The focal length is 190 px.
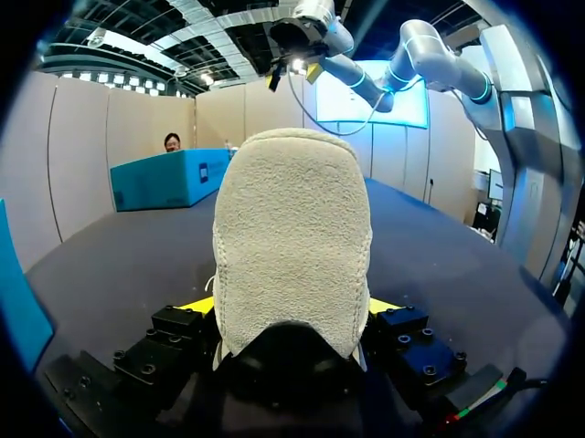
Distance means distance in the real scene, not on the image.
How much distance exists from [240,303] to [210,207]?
0.40m

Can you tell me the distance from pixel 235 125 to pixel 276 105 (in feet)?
2.01

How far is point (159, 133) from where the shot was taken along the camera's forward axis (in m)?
1.91

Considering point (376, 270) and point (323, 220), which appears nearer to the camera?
point (323, 220)

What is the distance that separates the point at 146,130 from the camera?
1713 mm

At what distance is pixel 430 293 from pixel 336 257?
15.8 cm

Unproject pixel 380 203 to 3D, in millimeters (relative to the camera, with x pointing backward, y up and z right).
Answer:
(-456, 53, 231)

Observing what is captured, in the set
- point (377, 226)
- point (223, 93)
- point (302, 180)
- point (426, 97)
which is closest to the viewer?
point (302, 180)

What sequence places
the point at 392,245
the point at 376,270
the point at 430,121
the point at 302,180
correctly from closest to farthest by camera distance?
1. the point at 302,180
2. the point at 376,270
3. the point at 392,245
4. the point at 430,121

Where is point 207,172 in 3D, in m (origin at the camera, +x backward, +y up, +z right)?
(-0.526, 0.154, -0.246)

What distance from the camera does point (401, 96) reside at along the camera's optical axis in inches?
46.85

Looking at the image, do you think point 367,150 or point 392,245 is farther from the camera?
point 367,150

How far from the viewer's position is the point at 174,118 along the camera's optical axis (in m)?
2.03

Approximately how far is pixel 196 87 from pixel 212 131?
3.25 metres

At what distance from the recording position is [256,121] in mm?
2180

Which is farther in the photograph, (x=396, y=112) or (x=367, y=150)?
(x=367, y=150)

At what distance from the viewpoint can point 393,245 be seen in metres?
0.24

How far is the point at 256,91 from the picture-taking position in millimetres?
2027

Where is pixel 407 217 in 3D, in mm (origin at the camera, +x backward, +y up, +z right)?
(-353, 13, 245)

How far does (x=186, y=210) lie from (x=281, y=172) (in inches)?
16.57

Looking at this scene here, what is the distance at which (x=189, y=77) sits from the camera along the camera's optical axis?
11.594ft

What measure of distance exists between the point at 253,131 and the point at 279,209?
8.226 feet

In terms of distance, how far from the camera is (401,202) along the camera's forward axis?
46.7 cm
